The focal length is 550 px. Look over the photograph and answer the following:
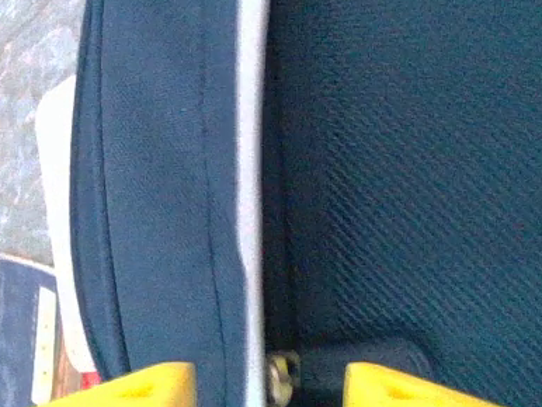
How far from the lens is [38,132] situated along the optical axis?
457mm

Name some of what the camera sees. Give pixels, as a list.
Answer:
- small metal zipper ring (287, 374)

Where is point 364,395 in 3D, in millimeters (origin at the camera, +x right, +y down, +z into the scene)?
(13, 27, 79)

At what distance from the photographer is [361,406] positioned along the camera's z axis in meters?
0.080

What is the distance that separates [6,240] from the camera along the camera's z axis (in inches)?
19.83

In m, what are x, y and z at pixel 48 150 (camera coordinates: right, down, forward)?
(-0.181, -0.043, 0.444)

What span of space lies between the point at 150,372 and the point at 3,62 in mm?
510

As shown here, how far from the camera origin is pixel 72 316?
0.408 m

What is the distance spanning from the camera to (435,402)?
0.077 meters

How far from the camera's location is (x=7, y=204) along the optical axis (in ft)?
1.648

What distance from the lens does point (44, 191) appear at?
45.4cm

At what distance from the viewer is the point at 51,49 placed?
0.457m

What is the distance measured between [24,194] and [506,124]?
1.438 ft
